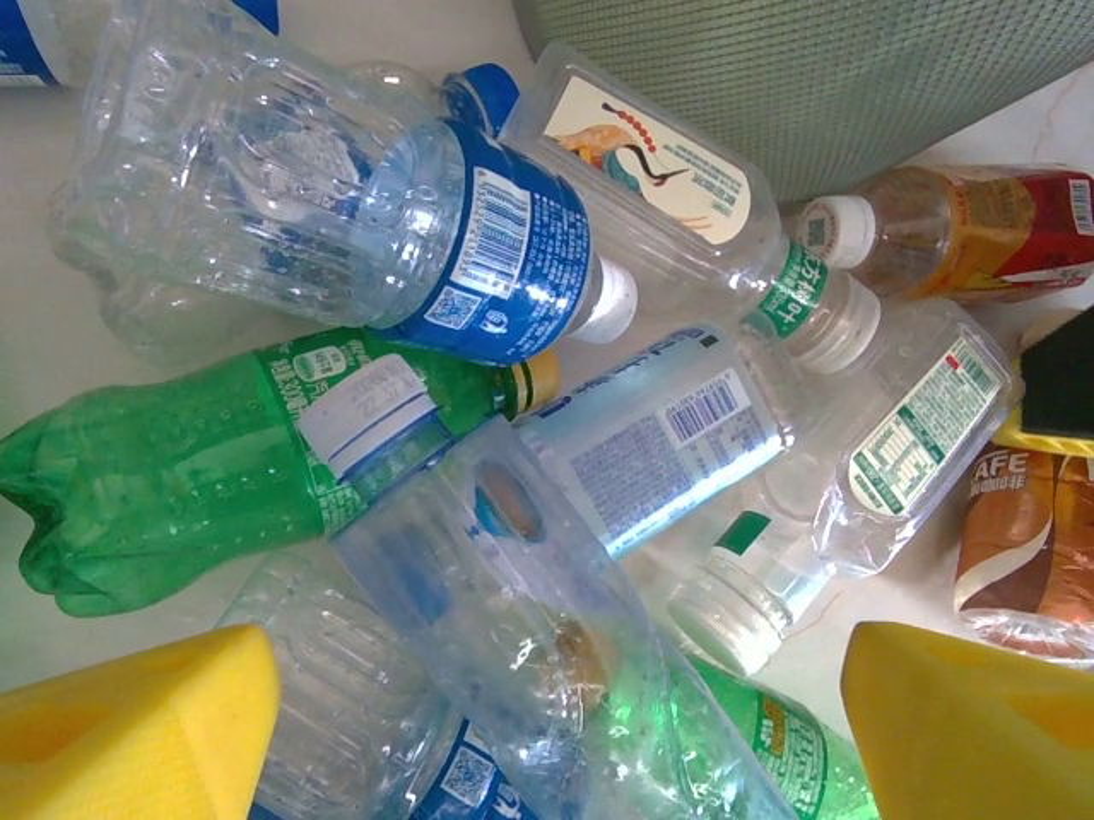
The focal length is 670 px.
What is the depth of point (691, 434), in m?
0.222
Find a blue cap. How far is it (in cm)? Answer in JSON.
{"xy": [481, 94], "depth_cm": 23.8}
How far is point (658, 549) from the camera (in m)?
0.266
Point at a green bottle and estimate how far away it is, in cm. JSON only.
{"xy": [149, 486], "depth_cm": 17.8}
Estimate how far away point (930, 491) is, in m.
0.248
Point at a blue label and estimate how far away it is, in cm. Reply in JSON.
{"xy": [503, 299], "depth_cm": 18.0}
